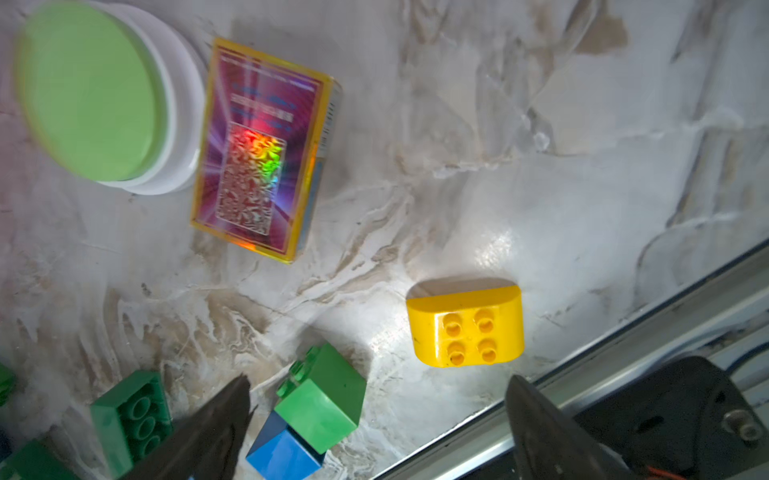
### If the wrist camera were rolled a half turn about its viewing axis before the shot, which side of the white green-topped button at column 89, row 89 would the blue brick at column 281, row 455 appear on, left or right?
left

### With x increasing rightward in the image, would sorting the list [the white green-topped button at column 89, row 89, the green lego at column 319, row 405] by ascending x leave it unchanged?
yes

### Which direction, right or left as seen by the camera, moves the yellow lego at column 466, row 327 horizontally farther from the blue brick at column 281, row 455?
right

